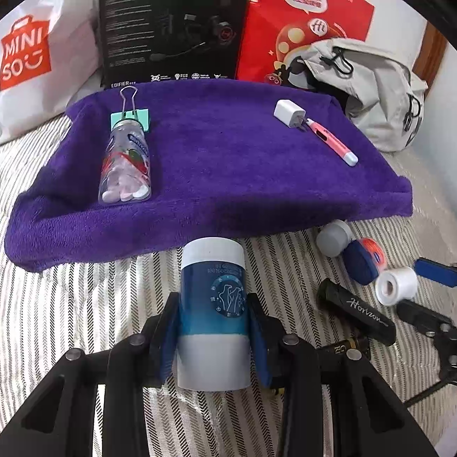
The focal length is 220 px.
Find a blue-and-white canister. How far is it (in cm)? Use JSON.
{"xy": [213, 341], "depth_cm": 8.6}
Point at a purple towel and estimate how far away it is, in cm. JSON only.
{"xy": [232, 172], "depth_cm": 17.6}
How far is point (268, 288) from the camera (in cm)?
13.5
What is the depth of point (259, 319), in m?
0.09
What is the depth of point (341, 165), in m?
0.20
